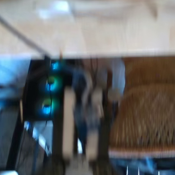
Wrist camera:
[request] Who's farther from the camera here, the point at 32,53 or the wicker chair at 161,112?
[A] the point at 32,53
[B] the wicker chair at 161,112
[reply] B
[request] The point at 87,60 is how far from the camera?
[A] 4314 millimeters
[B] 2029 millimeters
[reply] B
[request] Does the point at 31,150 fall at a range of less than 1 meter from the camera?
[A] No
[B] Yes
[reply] A
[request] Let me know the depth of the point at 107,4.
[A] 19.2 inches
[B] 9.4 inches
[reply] A
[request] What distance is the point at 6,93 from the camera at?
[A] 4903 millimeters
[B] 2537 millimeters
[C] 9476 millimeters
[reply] B
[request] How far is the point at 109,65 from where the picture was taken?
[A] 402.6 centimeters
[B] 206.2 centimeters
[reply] B
